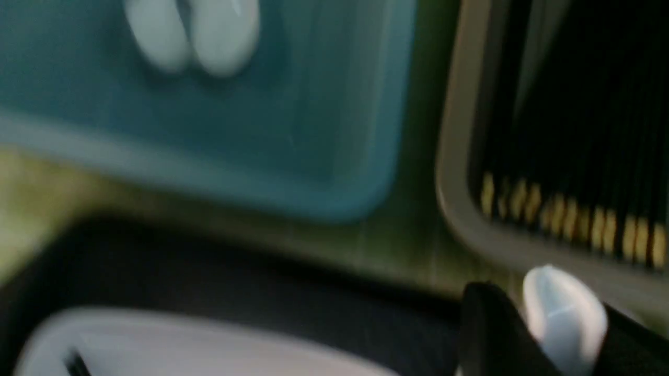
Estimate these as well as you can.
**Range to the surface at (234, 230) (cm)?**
31 centimeters

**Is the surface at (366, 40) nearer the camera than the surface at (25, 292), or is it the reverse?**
the surface at (25, 292)

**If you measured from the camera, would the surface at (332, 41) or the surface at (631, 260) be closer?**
the surface at (631, 260)

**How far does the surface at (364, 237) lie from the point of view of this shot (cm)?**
31 centimeters

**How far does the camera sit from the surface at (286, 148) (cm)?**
33 centimeters

